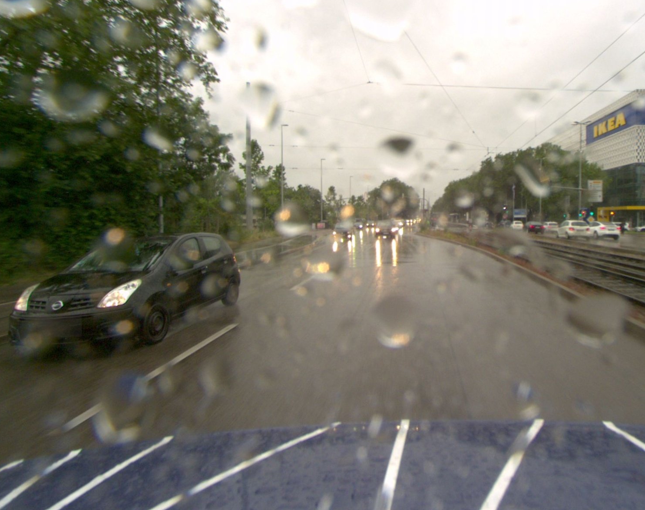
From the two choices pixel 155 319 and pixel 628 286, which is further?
pixel 628 286

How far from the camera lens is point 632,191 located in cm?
3585

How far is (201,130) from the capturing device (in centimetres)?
2042

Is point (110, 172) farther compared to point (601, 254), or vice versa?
point (601, 254)

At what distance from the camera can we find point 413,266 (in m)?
14.1

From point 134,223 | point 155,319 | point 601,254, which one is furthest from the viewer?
point 601,254

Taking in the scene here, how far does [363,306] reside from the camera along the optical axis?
25.2 ft

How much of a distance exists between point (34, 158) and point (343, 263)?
992cm

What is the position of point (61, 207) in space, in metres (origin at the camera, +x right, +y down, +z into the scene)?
(-7.46, -1.49, 13.63)

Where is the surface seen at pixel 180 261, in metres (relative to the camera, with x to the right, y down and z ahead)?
(-2.23, 0.07, 7.21)

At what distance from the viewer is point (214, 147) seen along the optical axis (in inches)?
852

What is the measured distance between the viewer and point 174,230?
1982cm

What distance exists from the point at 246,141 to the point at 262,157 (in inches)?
144

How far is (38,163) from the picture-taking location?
12.3 metres

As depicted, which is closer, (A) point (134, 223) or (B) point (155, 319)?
(B) point (155, 319)

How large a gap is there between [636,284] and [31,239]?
58.0 ft

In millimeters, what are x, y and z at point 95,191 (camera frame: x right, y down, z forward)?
(-7025, -2106, 14484)

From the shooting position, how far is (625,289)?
9.39 m

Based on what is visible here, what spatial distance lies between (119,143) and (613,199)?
44229mm

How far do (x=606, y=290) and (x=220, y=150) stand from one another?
19.2 metres

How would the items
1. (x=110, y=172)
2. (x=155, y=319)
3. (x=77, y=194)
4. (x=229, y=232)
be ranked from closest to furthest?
1. (x=155, y=319)
2. (x=77, y=194)
3. (x=110, y=172)
4. (x=229, y=232)

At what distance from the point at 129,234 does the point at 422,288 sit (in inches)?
453

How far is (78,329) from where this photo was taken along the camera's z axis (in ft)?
18.0
